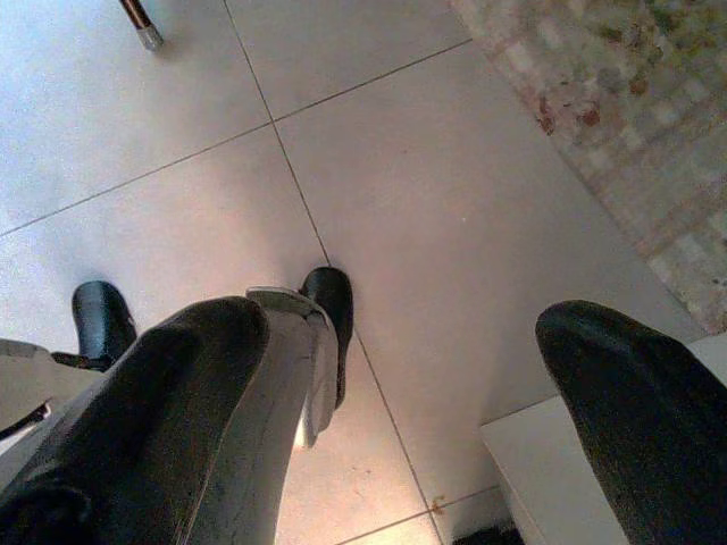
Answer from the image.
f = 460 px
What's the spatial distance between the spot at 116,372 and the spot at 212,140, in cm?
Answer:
60.9cm
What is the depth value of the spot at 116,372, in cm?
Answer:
6.8cm
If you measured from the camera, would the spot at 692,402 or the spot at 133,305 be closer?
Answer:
the spot at 692,402
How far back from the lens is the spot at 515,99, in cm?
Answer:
61.9cm
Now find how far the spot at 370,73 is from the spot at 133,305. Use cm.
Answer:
45.4cm
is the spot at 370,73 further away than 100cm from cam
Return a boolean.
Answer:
false
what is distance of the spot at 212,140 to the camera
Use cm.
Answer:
62.2cm
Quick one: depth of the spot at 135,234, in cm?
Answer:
62.8cm
